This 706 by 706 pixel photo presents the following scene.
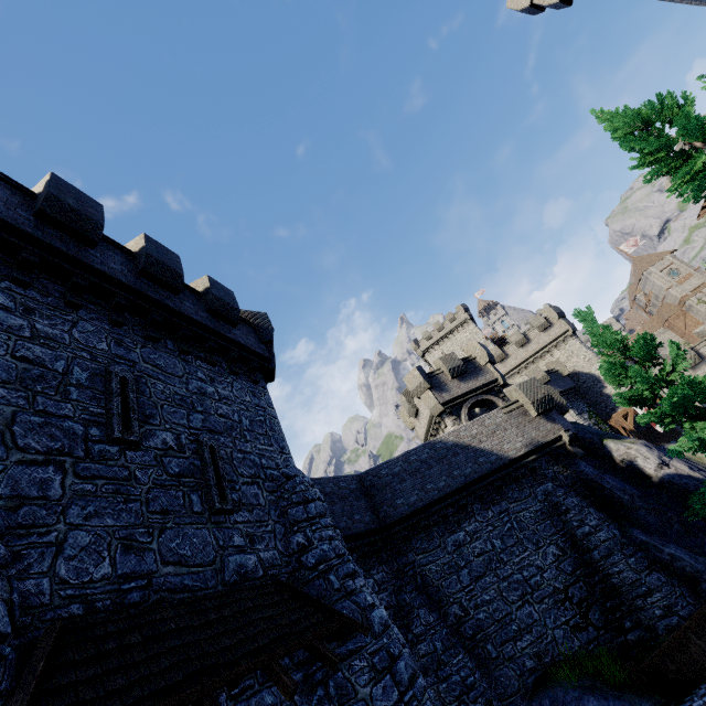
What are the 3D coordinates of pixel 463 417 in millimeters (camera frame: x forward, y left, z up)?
(23391, -7346, -4276)

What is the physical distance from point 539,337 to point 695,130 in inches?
1056

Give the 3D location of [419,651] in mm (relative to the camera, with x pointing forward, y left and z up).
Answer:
(12445, -2353, -10520)

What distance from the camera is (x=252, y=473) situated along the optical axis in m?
9.64

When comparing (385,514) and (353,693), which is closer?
(353,693)

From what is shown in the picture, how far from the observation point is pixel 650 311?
76.4 m

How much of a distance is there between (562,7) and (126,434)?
28.6m

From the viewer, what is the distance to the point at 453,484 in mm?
16406

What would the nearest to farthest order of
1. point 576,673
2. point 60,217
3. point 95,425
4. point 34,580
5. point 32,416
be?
point 34,580 → point 32,416 → point 95,425 → point 60,217 → point 576,673

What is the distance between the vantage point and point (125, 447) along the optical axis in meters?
7.04

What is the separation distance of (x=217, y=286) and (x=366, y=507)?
36.8ft

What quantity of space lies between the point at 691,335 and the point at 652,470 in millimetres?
69245

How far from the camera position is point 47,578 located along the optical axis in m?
4.80

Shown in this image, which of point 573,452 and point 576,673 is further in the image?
point 573,452

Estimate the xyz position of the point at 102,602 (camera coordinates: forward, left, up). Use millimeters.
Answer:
(5113, 3635, -3619)

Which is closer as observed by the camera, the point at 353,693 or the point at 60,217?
the point at 353,693

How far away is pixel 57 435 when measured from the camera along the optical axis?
6.14 m

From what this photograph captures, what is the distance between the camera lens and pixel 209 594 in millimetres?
6488

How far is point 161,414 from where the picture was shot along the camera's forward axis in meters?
8.38

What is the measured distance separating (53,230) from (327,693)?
39.6ft

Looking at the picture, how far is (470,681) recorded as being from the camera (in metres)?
11.7

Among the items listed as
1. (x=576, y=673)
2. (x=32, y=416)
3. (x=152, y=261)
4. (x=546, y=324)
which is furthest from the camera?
(x=546, y=324)

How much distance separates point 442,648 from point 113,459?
41.5 feet
